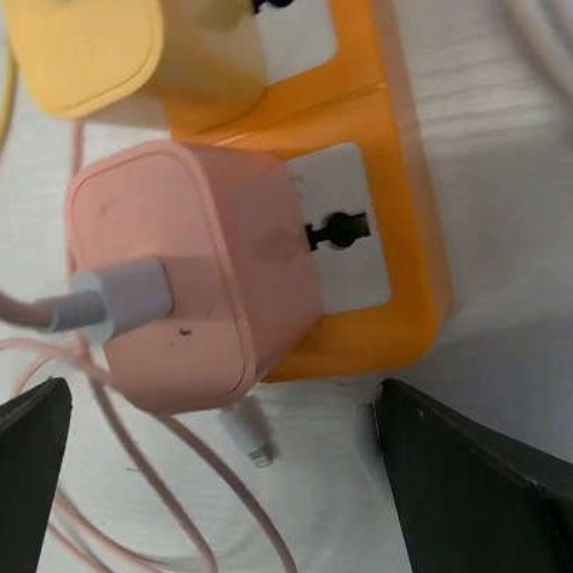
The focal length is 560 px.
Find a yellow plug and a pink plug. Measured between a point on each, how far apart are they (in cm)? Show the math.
Yellow plug: at (109, 52), depth ≈ 9.2 cm
Pink plug: at (210, 210), depth ≈ 9.5 cm
Difference in the image plane ≈ 3.1 cm
Depth difference = 9.5 - 9.2 = 0.3 cm
Straight-line distance = √(difference in the image plane² + depth difference²) = √(3.1² + 0.3²) = 3.1 cm
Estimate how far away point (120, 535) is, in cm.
20.9
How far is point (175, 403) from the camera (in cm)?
10.9
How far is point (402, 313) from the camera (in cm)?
12.0
